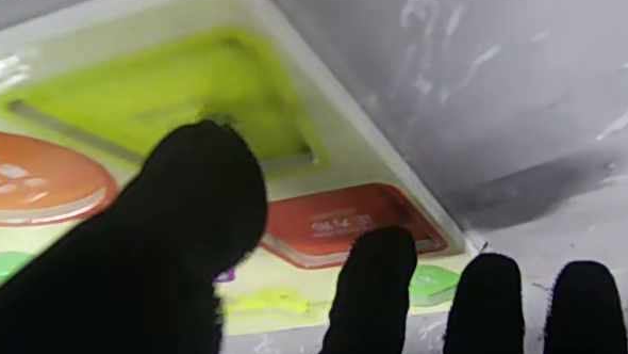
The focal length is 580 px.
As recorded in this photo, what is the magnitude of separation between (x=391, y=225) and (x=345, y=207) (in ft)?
0.050

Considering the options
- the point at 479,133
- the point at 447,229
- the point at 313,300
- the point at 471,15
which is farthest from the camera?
the point at 313,300

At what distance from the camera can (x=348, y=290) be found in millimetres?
137

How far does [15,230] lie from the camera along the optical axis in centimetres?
16.2

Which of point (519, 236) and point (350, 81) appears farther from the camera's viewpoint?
point (519, 236)

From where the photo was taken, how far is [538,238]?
0.568ft

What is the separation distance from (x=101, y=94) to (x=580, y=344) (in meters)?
0.115

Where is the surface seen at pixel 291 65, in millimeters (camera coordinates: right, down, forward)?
(-3, -19, 100)

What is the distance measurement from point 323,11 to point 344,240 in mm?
85

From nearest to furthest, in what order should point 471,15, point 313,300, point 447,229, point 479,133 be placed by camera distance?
1. point 471,15
2. point 479,133
3. point 447,229
4. point 313,300

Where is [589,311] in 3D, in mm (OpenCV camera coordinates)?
(67, 33, 133)

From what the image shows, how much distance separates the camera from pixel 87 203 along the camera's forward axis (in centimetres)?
14.4

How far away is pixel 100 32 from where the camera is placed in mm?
94

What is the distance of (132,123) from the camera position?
4.55 inches

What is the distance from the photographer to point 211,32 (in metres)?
0.093

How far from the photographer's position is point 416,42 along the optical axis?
9.6cm

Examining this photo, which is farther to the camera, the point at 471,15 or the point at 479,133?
the point at 479,133

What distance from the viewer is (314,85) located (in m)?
0.105

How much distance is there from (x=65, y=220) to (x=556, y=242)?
0.462 feet

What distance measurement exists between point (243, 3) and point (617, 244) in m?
0.149

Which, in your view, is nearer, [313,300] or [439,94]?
[439,94]

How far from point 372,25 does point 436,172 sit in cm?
5.2

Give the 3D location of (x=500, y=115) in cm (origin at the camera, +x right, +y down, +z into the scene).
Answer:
(3.8, -1.2, 11.5)
